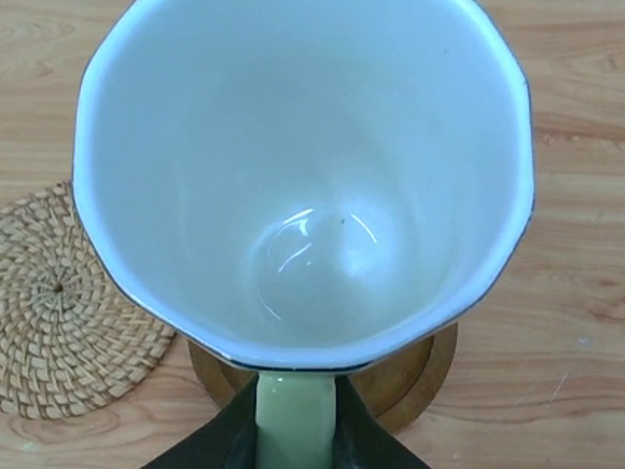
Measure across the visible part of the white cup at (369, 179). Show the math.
Actual span ≈ 7.5 cm
Edge pixels: (150, 311), (526, 87)
Apparent span = √((526 - 150)² + (311 - 87)²) = 438 px
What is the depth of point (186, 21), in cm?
11.0
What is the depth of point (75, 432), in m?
0.233
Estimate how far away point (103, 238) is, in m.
0.095
